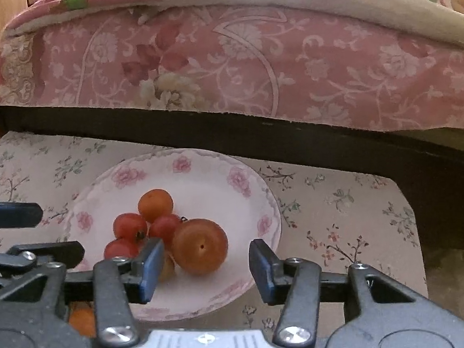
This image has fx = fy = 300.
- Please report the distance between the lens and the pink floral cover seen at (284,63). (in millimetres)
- The depth is 279 mm.
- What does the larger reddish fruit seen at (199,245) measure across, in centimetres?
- Around 4.0 cm, I'd say.
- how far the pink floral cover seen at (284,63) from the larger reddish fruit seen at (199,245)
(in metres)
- Best guess: 0.195 m.
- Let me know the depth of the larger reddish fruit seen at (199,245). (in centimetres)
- Roughly 20.7 cm from the viewpoint.
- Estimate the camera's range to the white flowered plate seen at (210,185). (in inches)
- The white flowered plate seen at (210,185) sits about 11.6 in away.
